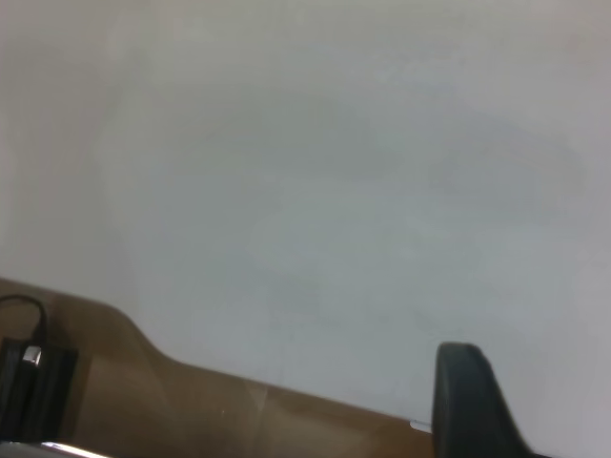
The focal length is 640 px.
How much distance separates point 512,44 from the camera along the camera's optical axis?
0.46m

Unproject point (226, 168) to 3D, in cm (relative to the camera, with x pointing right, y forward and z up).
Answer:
(-5.5, 44.3, 4.2)

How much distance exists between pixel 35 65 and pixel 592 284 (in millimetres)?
414

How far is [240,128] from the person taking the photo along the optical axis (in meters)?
0.45

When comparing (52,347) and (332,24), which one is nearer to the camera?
(332,24)

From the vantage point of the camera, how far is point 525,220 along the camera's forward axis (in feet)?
1.38

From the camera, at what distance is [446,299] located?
16.16 inches

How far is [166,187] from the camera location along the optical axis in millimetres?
442

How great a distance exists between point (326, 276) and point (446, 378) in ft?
1.01

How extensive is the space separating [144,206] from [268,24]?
0.16m

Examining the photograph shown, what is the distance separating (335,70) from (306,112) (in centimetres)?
3.8

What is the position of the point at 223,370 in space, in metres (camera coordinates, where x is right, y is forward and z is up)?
(-0.052, 0.406, -0.090)

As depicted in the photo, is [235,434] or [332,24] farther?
[235,434]

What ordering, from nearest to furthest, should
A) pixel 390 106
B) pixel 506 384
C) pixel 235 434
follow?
pixel 506 384 → pixel 390 106 → pixel 235 434

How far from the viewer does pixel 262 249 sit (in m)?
0.43

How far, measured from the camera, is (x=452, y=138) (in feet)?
1.44

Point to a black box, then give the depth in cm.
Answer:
(25, 389), 138.7 cm

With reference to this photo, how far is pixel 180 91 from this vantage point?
1.511ft
